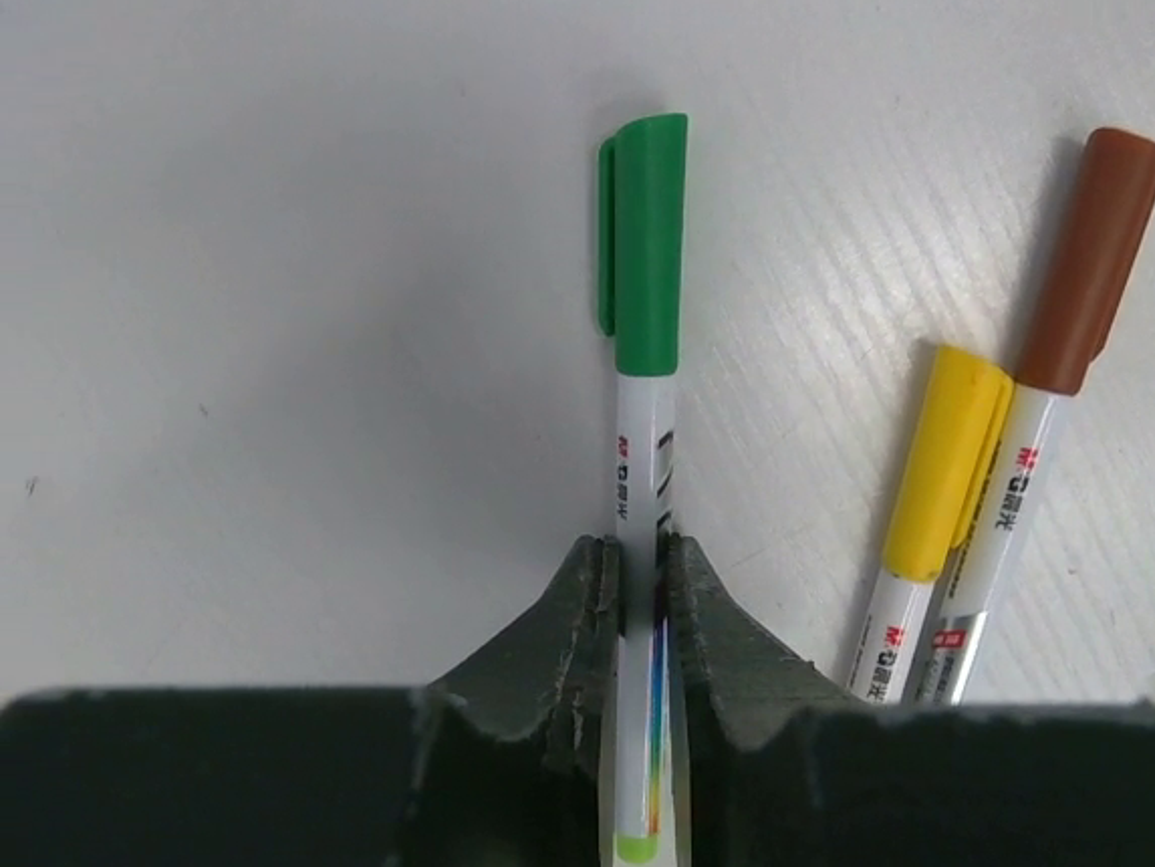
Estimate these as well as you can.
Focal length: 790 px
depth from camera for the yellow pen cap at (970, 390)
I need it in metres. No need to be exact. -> roughly 0.13 m
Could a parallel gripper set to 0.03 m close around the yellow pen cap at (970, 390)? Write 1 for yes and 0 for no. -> 1
